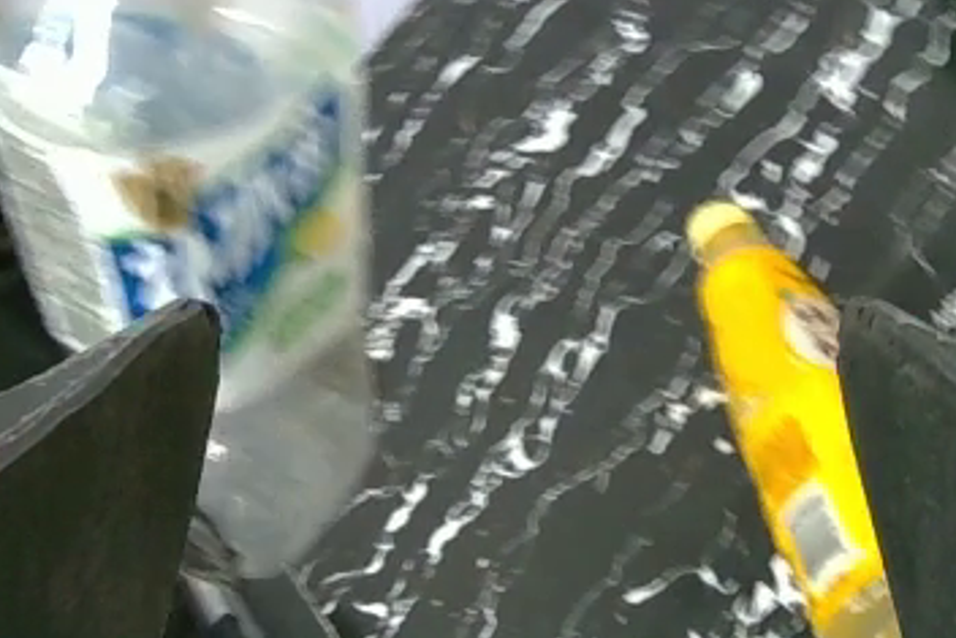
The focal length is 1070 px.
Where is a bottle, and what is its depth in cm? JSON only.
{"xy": [164, 82], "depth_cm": 18.9}
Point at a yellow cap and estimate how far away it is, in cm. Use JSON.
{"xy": [712, 218], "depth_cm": 51.2}
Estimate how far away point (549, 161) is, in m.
0.655
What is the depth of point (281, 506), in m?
0.266
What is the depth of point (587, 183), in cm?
62.5
